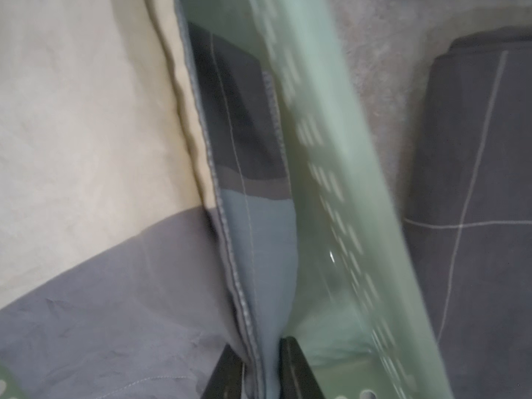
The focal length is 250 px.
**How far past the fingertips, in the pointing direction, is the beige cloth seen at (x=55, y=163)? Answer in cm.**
2.1 centimeters

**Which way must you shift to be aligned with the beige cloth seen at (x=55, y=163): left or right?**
left

